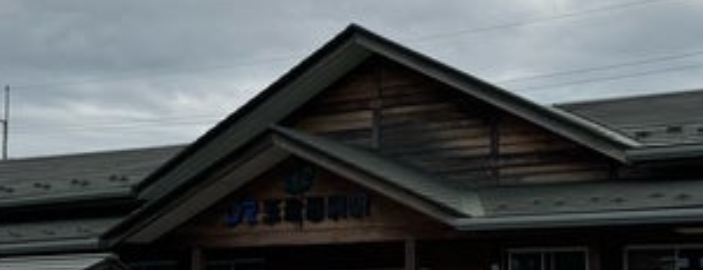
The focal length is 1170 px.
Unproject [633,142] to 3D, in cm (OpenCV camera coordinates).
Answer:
(336, 8, 1374)

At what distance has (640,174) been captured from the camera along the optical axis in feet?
45.3

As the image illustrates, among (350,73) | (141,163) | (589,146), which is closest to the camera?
(589,146)

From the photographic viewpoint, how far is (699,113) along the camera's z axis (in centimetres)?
1514

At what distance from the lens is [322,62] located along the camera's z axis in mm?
15627

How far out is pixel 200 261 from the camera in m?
15.0

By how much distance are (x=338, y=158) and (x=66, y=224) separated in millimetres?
6376

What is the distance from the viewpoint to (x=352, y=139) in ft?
52.4

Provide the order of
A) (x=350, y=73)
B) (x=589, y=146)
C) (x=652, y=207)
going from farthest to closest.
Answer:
(x=350, y=73) → (x=589, y=146) → (x=652, y=207)

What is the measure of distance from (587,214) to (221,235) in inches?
197

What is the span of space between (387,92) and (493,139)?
1750 mm

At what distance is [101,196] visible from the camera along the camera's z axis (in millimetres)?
18074

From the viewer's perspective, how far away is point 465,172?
15.0 metres

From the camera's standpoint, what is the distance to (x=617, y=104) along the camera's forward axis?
55.4 ft

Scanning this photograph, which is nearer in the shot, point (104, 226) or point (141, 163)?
point (104, 226)

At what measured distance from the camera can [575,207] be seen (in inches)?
486

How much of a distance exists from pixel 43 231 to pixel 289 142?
212 inches

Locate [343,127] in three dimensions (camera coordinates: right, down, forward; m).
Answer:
(-0.11, -0.09, 16.16)

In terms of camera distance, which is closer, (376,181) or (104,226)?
(376,181)

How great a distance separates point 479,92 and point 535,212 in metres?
2.54

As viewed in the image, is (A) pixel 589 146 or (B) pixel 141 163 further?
(B) pixel 141 163

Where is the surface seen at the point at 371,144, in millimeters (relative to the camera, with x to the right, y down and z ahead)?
(273, 129, 15764)

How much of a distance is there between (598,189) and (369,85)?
3.93 m
